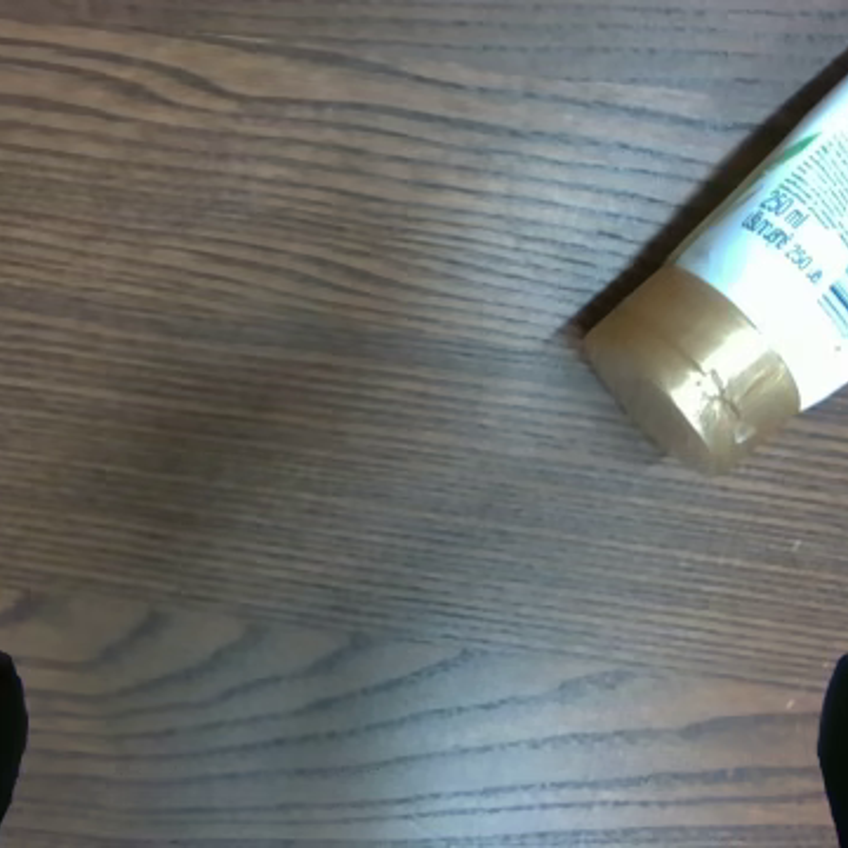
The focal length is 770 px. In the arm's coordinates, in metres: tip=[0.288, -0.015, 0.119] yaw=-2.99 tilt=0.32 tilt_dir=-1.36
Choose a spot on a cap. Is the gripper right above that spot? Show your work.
Cap: pixel (686, 363)
Going straight down, the gripper lands at: (415, 483)
Gap right in the picture ≈ 0.060 m
Gap up in the picture ≈ 0.038 m
Picture right, in the arm's axes = (cos(yaw), sin(yaw)) = (cos(-2.99), sin(-2.99)) = (-0.989, -0.151)
Picture up, in the arm's axes = (-sin(yaw), cos(yaw)) = (0.151, -0.989)
Move = gap right × picture right + gap up × picture up = 0.060 × (-0.989, -0.151) + 0.038 × (0.151, -0.989) = (-0.054, -0.047) m
Target = tip + move = (0.288, -0.015) + (-0.054, -0.047) = (0.234, -0.062) m
Length of the move = √((-0.054)² + (-0.047)²) = 0.072 m
Lined up (within 0.02 m)? 0.072 ≥ 0.02, so no
